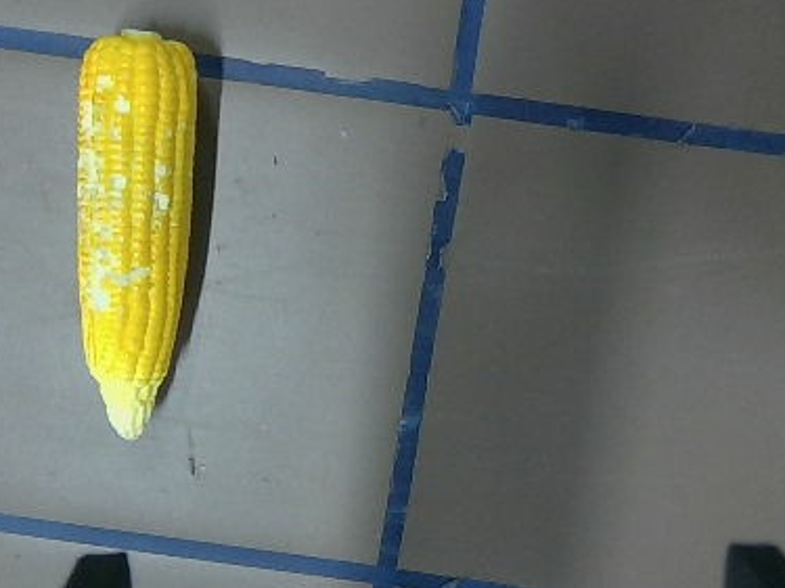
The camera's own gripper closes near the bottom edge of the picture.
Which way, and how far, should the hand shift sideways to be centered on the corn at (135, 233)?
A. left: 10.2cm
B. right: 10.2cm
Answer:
A.
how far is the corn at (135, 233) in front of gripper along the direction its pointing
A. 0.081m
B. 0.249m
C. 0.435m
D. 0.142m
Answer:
B.
